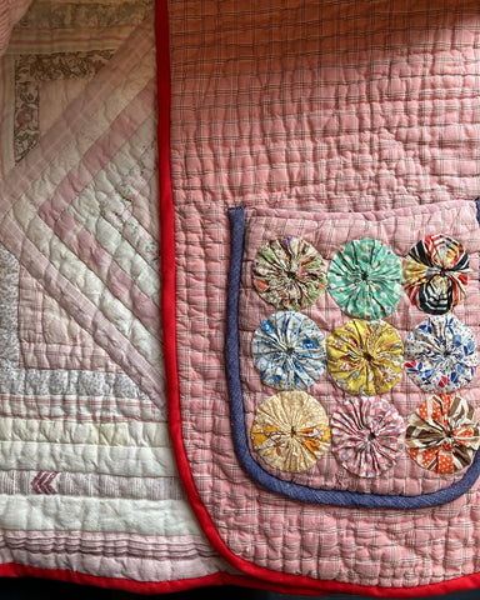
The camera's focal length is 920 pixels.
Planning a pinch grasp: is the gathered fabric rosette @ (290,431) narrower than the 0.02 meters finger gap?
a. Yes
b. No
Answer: b.
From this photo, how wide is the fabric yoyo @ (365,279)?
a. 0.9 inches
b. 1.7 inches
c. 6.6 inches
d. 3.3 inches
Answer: b.
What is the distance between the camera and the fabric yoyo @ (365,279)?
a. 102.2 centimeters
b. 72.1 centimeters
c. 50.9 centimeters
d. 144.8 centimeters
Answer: c.
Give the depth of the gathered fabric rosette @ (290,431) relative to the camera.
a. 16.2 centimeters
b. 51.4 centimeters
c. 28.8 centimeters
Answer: b.
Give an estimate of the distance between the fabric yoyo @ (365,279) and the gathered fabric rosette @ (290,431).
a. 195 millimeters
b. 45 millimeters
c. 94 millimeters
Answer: c.
